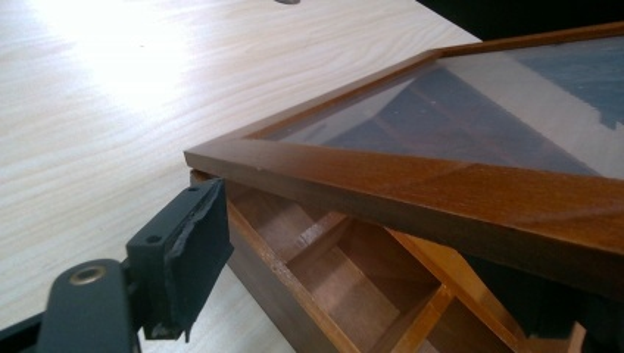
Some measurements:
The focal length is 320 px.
Compare the depth of the spot at pixel (380, 200) and the open dividers at pixel (412, 294); which is closer to the camera?
A. the spot at pixel (380, 200) B. the open dividers at pixel (412, 294)
A
What is the direct line distance between the open dividers at pixel (412, 294) and the spot at pixel (380, 200)?
A. 127 millimeters B. 80 millimeters C. 201 millimeters
A
What's the 3D distance the spot at pixel (75, 162) to the spot at pixel (245, 27)?
A. 362 millimeters B. 241 millimeters C. 543 millimeters
B
At what distance from the camera does the spot at pixel (373, 309) appear?
A. 111 millimeters B. 331 millimeters C. 191 millimeters
C
What is the distance between the camera and the spot at pixel (146, 136)?
A. 238 millimeters B. 462 millimeters
A
How distant is the spot at pixel (373, 309) from the spot at pixel (147, 149)?
A. 358 millimeters B. 678 millimeters C. 189 millimeters
C
Range to the spot at pixel (245, 27)?
A. 368 millimeters B. 222 millimeters
A
So how far away from us is the spot at pixel (34, 113) in this picture?
A. 104 millimeters B. 491 millimeters C. 226 millimeters D. 1066 millimeters
C
